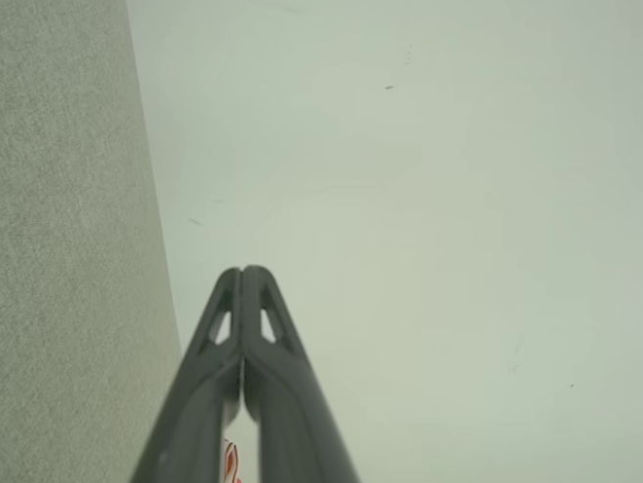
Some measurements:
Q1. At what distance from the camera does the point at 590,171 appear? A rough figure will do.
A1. The z-distance from the camera to the point at 590,171 is 347 mm.

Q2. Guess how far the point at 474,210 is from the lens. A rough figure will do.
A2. Relative to the camera, the point at 474,210 sits at a depth of 350 mm.

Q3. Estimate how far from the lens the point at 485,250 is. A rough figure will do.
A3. Along the camera's viewing axis, the point at 485,250 is 358 mm out.

